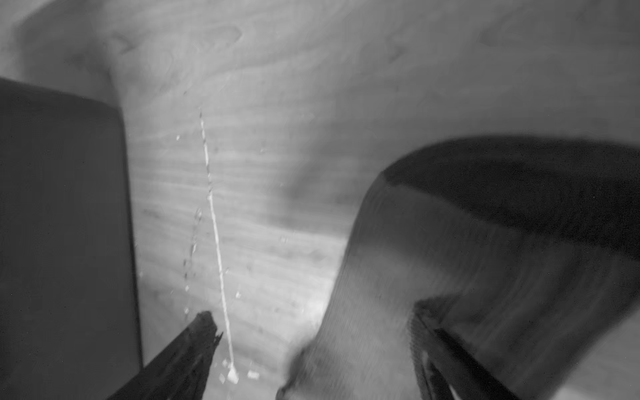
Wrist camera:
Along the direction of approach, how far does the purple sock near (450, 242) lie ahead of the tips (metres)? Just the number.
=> 0.009
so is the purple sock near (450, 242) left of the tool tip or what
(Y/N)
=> N
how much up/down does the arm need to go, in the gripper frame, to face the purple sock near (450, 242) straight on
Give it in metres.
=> 0.031 up
